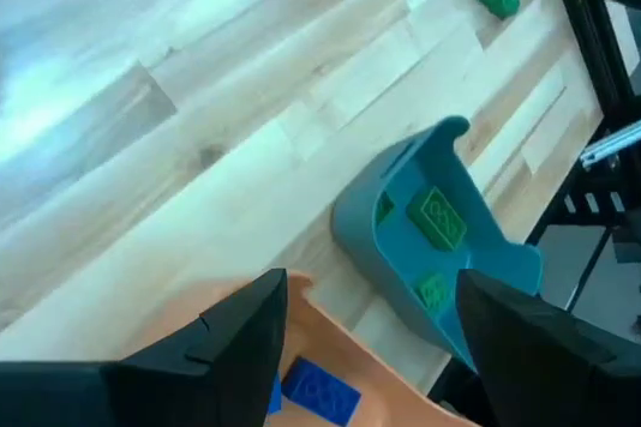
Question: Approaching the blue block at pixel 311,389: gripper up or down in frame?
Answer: down

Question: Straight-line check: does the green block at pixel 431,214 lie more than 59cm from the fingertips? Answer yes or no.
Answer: no

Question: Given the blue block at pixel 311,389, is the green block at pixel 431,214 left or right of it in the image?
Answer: right

